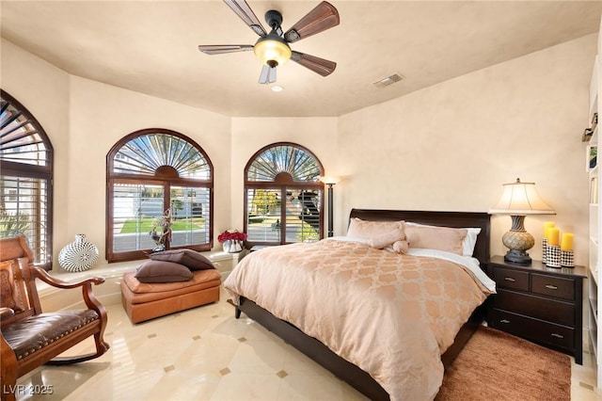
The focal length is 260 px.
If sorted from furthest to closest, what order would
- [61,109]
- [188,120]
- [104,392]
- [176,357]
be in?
[188,120], [61,109], [176,357], [104,392]

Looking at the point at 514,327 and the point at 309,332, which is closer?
the point at 309,332

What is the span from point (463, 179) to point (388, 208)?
1115mm

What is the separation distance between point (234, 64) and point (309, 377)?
10.9ft

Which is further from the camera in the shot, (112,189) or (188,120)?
(188,120)

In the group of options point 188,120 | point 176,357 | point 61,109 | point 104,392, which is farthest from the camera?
point 188,120

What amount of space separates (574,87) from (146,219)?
555 cm

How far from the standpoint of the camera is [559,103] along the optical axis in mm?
2740

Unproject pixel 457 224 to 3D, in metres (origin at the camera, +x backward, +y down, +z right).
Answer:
(-3.36, 0.31, 2.01)

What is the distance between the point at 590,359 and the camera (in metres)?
2.33

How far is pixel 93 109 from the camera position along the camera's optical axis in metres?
3.62

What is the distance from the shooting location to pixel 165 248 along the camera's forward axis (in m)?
4.10

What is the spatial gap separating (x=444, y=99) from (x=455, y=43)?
0.97 metres

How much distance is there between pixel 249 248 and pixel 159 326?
220 centimetres

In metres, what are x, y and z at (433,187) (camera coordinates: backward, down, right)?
(-3.70, -0.18, 1.86)

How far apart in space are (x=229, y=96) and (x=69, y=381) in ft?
12.1

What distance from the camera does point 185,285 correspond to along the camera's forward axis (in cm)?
325

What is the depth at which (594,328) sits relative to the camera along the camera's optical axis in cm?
238

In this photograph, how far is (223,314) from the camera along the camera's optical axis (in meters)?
3.23

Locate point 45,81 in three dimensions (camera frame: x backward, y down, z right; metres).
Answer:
(-3.14, -1.42, -3.06)

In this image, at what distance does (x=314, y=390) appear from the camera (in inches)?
78.1

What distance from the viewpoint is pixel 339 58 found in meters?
2.98

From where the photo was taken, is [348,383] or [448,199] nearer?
[348,383]
